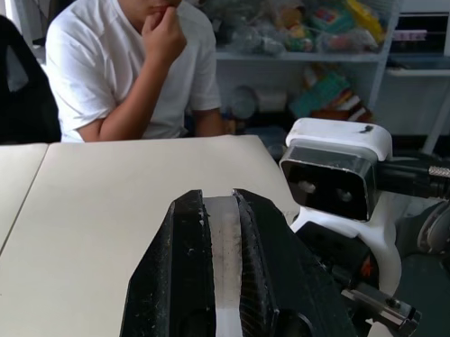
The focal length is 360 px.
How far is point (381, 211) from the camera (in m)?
0.18
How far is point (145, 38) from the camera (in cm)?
74.5
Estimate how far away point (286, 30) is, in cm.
147.9
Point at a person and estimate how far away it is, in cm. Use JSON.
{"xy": [132, 59], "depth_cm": 84.5}
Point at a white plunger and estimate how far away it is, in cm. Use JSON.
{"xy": [226, 246], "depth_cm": 8.4}
